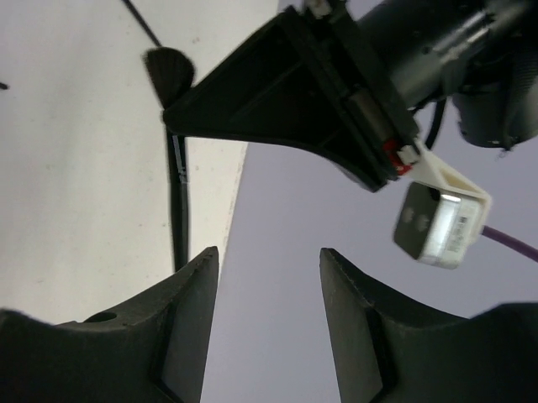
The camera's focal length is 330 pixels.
What is the Euclidean distance from the gripper fingertips to the bristled brush at (171,70)?

10.9 cm.

